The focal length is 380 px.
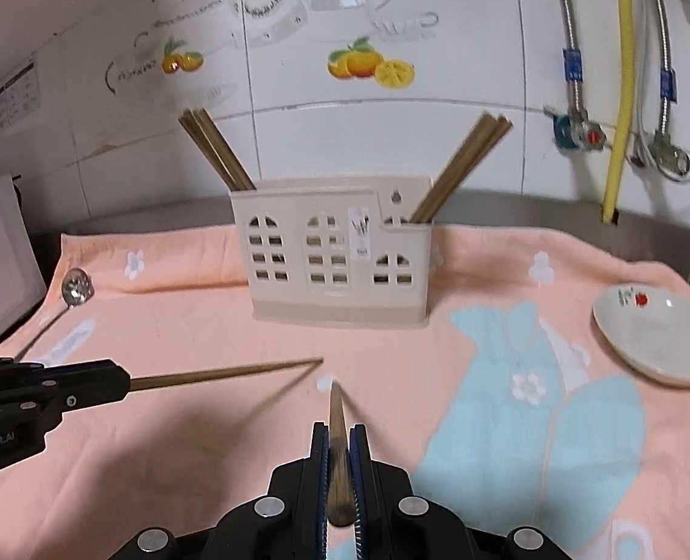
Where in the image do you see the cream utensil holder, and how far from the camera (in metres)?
[335, 257], 0.353 metres

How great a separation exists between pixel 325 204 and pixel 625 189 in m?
0.396

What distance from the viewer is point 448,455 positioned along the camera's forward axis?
0.227 m

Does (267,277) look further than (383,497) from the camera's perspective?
Yes

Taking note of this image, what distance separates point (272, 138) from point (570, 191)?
38.1 cm

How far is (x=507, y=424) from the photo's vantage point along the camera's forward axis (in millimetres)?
247

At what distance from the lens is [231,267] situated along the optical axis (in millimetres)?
466

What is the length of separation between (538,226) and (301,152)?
0.994ft

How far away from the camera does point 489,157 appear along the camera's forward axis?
0.414m

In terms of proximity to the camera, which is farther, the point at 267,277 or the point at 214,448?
the point at 267,277

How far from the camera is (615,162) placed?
364 mm

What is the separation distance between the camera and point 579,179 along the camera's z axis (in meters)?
0.399

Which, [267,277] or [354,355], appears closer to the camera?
[354,355]

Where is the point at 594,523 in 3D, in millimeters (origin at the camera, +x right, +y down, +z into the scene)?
(160, 143, 157)

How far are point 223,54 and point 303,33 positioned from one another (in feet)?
0.343

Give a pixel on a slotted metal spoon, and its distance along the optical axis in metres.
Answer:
(76,286), 0.491 metres

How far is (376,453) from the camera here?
9.21 inches

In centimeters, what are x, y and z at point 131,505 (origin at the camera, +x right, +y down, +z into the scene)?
(-14.8, 14.8, 19.0)

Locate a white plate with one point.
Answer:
(663,341)

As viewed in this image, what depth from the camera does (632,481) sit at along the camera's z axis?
176mm
